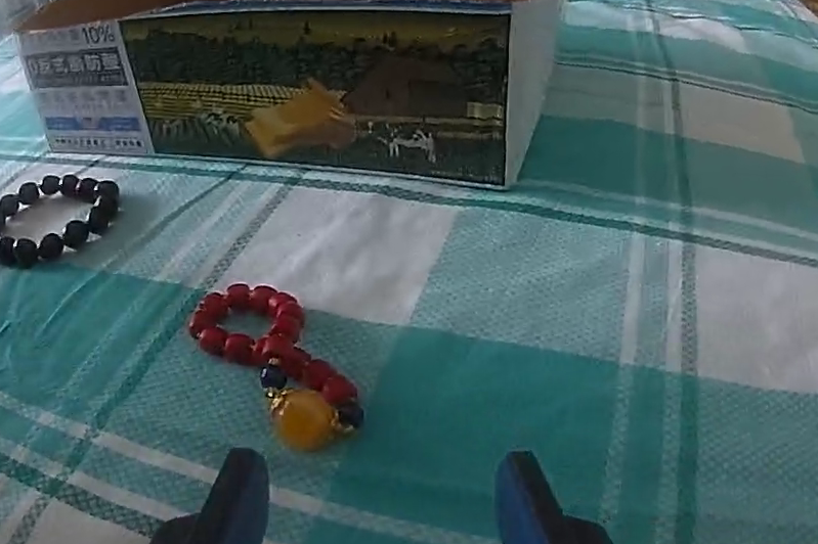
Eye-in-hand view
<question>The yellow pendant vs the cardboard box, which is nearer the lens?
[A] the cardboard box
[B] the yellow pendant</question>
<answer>[B]</answer>
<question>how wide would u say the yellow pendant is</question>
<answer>1.8 cm</answer>
